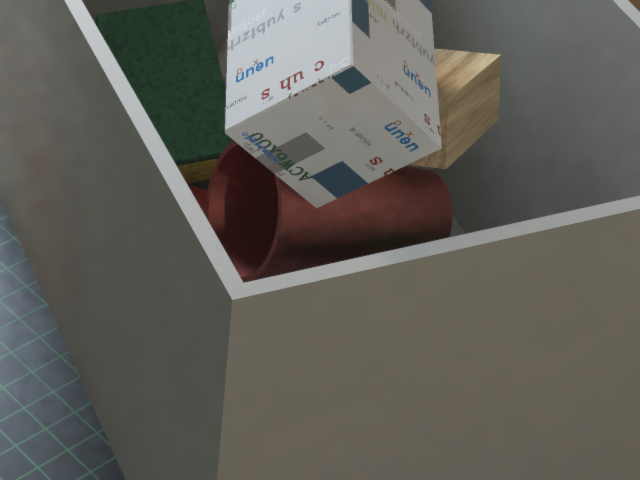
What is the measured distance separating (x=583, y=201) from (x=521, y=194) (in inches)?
2.57

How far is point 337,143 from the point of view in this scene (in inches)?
28.91

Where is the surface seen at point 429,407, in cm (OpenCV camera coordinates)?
(4.7, 7.2, 71.4)

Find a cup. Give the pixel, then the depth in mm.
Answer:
(323,228), 774 mm

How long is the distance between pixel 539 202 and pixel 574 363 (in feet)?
0.625

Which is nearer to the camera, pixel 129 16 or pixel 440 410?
pixel 440 410

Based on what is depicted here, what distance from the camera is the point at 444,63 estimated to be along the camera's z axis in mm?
857

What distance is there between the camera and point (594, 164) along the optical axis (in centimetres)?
85.2

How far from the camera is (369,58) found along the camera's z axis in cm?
71.1

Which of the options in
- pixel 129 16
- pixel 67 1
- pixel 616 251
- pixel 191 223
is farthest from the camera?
pixel 129 16

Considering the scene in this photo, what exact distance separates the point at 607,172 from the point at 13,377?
327 millimetres

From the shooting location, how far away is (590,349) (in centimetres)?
73.5

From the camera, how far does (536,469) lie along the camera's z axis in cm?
78.0

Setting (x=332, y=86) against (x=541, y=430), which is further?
(x=541, y=430)

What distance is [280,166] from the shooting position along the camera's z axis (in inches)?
29.38

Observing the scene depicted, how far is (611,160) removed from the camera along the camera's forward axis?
0.836 metres

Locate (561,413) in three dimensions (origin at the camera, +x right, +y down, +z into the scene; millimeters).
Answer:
(109, 79, 758)

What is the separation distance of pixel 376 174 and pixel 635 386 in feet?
0.508
